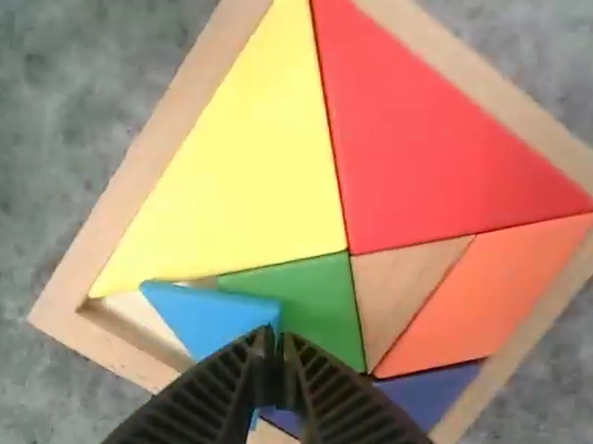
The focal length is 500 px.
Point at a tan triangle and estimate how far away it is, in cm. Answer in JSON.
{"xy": [396, 279], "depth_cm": 13.5}
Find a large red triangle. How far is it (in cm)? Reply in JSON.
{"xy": [430, 170], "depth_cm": 13.0}
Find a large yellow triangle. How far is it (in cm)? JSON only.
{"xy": [244, 198], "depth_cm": 12.8}
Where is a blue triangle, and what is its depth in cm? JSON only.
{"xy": [206, 318], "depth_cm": 12.9}
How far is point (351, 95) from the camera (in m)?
0.125
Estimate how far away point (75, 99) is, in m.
0.129
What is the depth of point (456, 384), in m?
0.144
